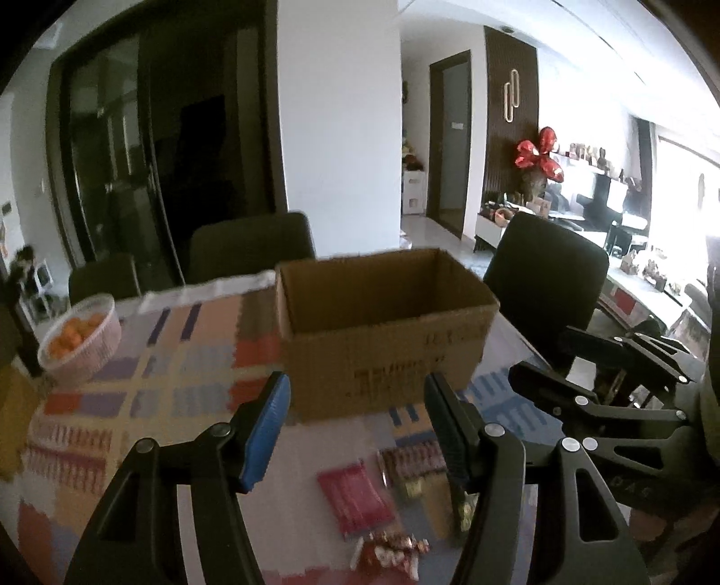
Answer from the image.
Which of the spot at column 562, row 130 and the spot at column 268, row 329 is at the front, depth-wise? the spot at column 268, row 329
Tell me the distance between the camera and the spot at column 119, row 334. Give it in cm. 45.9 cm
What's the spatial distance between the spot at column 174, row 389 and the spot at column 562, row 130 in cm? 357.2 cm
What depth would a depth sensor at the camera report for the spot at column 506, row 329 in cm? 46.3 cm
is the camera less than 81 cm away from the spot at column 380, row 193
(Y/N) N
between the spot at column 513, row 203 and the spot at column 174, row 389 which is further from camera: the spot at column 513, row 203
